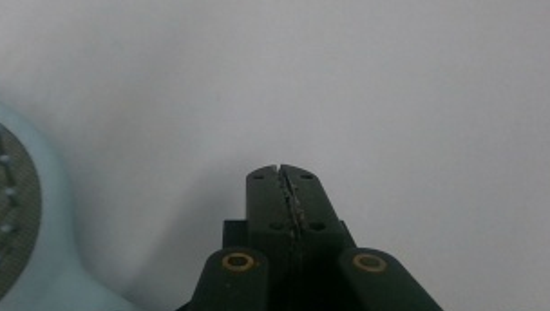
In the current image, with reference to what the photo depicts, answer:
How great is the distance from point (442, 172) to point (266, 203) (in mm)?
82

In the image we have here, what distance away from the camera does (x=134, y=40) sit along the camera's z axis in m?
0.136

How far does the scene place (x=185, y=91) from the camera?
0.134m

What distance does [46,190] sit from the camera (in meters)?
0.101

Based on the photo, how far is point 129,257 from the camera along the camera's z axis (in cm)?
11.8

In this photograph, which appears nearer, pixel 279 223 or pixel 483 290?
pixel 279 223

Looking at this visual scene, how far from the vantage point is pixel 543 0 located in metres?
0.169

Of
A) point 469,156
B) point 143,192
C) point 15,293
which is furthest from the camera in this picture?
point 469,156

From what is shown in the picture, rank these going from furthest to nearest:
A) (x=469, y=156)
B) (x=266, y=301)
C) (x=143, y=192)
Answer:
(x=469, y=156) > (x=143, y=192) > (x=266, y=301)

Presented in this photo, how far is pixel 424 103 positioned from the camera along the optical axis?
0.148 metres

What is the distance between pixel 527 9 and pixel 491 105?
0.047m

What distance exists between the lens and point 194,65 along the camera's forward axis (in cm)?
13.7

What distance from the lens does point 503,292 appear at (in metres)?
0.136

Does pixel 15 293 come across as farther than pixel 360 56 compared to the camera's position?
No

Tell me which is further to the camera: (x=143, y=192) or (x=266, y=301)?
(x=143, y=192)

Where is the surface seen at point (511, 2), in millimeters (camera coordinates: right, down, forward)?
(94, -61, 166)

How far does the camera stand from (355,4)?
154 millimetres

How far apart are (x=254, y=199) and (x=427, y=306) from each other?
4.2 cm

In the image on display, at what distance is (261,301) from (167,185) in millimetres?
73

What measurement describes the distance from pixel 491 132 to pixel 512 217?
0.031 metres

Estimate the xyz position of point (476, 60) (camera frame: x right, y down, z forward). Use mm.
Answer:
(76, -36, 157)

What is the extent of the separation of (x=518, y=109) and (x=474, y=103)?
0.017 metres

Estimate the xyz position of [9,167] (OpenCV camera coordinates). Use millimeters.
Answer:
(-71, 3, 99)
